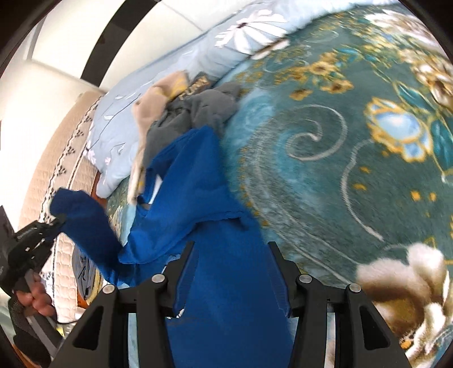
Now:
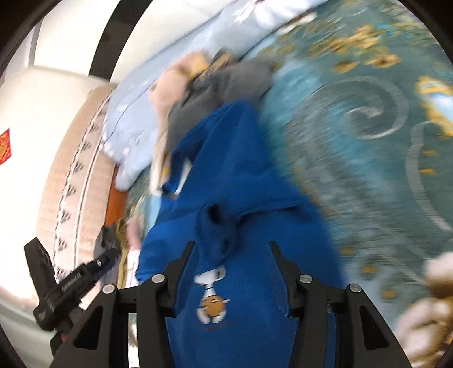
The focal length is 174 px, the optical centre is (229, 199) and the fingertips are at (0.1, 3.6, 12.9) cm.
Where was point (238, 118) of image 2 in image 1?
[201, 143]
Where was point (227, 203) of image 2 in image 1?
[187, 213]
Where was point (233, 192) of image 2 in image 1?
[190, 204]
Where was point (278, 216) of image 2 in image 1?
[223, 225]
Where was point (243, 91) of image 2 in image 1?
[211, 115]
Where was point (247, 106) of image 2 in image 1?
[211, 131]
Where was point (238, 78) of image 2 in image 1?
[208, 104]
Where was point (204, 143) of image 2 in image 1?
[173, 162]
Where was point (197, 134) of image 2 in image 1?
[168, 153]
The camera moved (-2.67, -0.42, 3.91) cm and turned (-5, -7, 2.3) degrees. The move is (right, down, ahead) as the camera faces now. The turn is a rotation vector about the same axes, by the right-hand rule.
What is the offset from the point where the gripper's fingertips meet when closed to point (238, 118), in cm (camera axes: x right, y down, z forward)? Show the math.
Same point in image 1: (201, 143)
Lens distortion: too large to triangulate
Depth by eye ~ 20.6 cm
Right of the camera ~ 1.1 cm
Down from the camera ~ -10.3 cm
Offset = (right, down, depth) - fingertips = (1.1, -10.3, 20.6) - (0.1, 3.6, 12.9) = (1.0, -13.9, 7.7) cm
Between the fingers? no
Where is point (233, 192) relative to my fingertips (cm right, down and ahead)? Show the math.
Same point in image 1: (190, 204)
Lens distortion: small
Corrected for the turn = (190, 204) rotated by (5, 7, -2.3) degrees = (212, 190)
Shift in x = 212 - 233 = -21 px
Pixels from centre = 212 - 229 = -17 px
Depth = (focal length * move right - pixels from centre * move ahead) / shift = (174 * (-2.67) - (-17) * 3.91) / (-21) = (-464.58 - (-66.47)) / (-21) = -398.11 / (-21) = 19.0 cm
Right of the camera = (x - centre x) * depth / focal length = (233 - 229) * 19.0 / 174 = 0.4 cm
Down from the camera = (y - centre y) * depth / focal length = (192 - 199) * 19.0 / 174 = -0.8 cm
Offset = (right, down, depth) - fingertips = (0.4, -0.8, 19.0) - (0.1, 3.6, 12.9) = (0.3, -4.4, 6.1) cm
Between the fingers? no
